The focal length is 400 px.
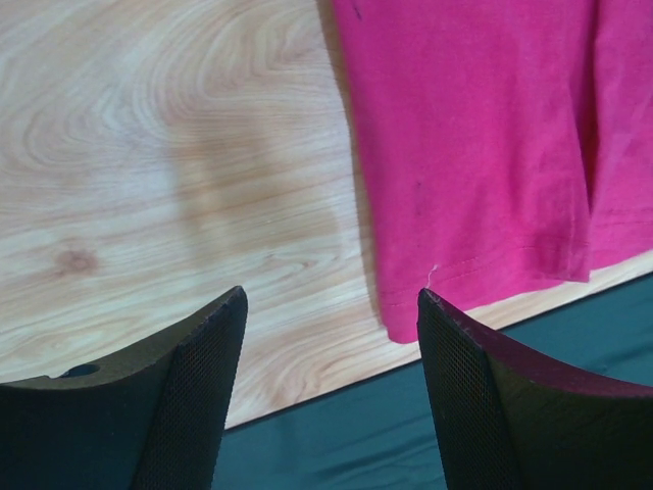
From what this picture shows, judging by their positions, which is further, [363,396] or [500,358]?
[363,396]

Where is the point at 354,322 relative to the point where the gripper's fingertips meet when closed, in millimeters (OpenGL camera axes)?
(12, -19, -64)

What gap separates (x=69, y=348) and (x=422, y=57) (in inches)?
8.14

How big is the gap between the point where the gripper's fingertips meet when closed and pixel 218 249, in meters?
0.065

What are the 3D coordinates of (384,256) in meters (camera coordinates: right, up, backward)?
(0.025, -0.004, -0.195)

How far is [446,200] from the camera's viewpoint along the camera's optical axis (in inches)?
7.71

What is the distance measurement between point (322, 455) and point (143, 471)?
188 millimetres

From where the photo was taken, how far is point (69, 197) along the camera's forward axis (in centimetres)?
16.1

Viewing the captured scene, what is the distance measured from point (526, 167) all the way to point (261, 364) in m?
0.167

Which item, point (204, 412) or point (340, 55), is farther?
point (340, 55)

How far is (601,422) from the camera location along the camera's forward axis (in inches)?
1.91

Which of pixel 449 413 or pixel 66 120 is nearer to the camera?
pixel 449 413

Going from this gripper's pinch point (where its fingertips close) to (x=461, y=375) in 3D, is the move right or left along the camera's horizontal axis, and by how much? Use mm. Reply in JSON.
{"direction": "right", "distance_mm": 33}

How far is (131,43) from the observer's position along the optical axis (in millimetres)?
148

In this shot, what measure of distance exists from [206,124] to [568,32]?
16.9 centimetres

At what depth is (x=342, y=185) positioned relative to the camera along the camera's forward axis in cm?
18.6

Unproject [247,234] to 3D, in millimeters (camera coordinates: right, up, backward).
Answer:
(-40, 6, -183)

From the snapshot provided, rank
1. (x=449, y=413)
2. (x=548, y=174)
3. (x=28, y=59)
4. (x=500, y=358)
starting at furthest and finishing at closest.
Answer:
1. (x=548, y=174)
2. (x=28, y=59)
3. (x=449, y=413)
4. (x=500, y=358)

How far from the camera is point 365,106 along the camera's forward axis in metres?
0.174

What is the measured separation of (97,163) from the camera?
6.26 inches

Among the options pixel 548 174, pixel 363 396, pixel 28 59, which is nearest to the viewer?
pixel 28 59

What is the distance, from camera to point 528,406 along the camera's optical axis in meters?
0.065

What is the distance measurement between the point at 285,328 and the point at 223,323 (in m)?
0.088

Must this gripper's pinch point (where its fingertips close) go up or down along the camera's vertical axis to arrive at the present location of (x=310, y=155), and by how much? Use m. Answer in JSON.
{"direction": "up", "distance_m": 0.062}

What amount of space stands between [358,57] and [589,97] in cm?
11.6

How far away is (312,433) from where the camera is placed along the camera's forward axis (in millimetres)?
231

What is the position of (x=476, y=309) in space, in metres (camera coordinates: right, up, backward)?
(0.083, -0.036, -0.229)
